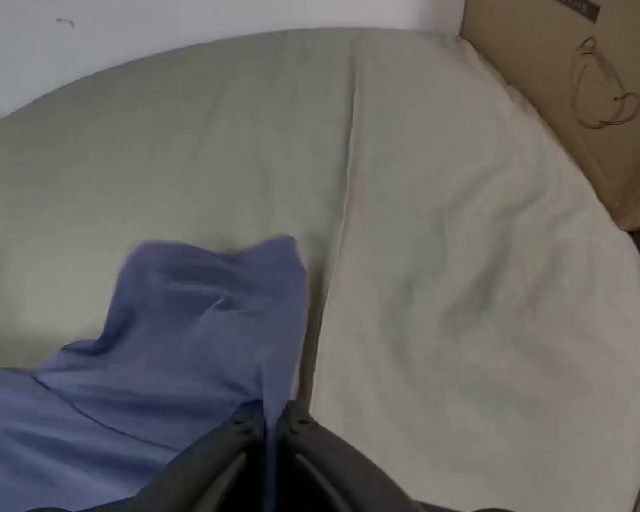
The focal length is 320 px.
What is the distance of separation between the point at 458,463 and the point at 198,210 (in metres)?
0.308

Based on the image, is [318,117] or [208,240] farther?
[318,117]

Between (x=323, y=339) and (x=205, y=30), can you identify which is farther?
(x=205, y=30)

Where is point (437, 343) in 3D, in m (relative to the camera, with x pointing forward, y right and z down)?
(0.225, 0.089, 0.064)

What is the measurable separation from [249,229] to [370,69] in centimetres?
36.6

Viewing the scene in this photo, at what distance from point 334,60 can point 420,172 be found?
29.6 centimetres

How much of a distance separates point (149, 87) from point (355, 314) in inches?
20.73

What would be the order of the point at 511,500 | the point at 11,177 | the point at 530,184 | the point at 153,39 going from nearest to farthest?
the point at 511,500 → the point at 530,184 → the point at 11,177 → the point at 153,39

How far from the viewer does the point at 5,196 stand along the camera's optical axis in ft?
1.092

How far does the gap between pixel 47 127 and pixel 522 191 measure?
79.3 centimetres

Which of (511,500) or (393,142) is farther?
(393,142)

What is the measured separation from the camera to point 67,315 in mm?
227

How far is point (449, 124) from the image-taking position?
0.377 meters

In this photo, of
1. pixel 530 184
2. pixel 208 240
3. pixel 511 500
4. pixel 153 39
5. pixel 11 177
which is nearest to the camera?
pixel 511 500

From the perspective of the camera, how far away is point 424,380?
210 mm

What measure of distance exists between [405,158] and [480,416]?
0.855 ft

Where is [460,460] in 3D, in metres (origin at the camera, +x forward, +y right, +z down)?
(0.178, 0.102, 0.137)

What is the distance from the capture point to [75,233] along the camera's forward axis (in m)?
0.281

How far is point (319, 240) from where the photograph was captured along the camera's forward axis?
0.273 metres

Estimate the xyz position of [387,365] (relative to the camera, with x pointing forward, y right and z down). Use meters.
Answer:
(0.216, 0.050, 0.077)

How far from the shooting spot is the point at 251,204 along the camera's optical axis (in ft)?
0.970

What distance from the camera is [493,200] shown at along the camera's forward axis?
1.004 feet

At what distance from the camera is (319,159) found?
33.0cm
